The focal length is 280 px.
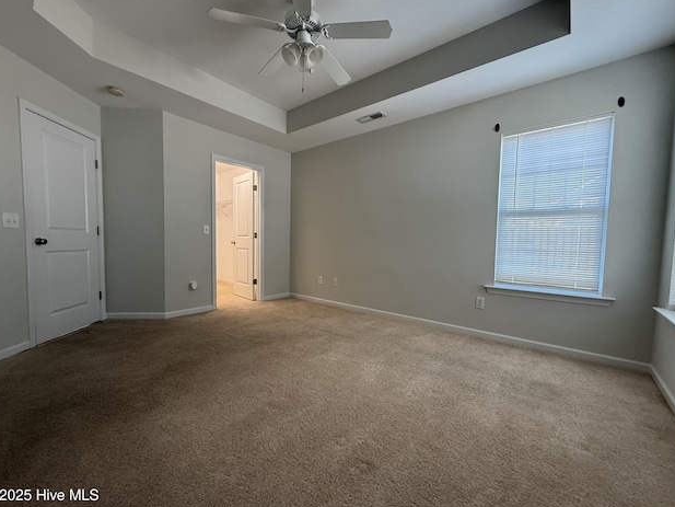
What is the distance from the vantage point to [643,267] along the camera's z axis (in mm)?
2257

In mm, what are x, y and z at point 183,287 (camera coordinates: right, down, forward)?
(-2073, 458, 3691)

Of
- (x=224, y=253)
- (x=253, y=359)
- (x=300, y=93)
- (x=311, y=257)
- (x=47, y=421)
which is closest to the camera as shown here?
(x=47, y=421)

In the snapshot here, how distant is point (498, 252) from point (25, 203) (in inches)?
179

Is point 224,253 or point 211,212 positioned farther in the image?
point 224,253

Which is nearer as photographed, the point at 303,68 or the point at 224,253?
the point at 303,68

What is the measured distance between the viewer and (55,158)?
2.74 m

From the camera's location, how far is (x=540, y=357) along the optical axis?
2.53 m

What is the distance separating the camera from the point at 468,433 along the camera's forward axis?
4.97ft

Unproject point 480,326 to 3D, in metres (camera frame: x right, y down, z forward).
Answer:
(1.58, 0.81, 3.03)

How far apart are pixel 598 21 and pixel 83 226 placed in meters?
4.94

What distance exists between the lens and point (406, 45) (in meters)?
2.60

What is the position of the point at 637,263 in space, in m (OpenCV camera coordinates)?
(2.47, 0.08, 2.28)

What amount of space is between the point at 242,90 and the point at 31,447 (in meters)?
3.63

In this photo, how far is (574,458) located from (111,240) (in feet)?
15.1

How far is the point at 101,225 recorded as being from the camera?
10.9 ft

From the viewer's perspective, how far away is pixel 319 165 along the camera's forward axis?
451 cm

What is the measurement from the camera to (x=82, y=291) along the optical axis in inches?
122

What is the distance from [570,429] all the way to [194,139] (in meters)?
4.61

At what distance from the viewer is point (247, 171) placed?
5204 mm

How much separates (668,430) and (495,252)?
174cm

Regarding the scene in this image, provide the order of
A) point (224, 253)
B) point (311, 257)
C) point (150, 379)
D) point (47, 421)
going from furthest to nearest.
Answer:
1. point (224, 253)
2. point (311, 257)
3. point (150, 379)
4. point (47, 421)

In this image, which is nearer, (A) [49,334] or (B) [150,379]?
(B) [150,379]
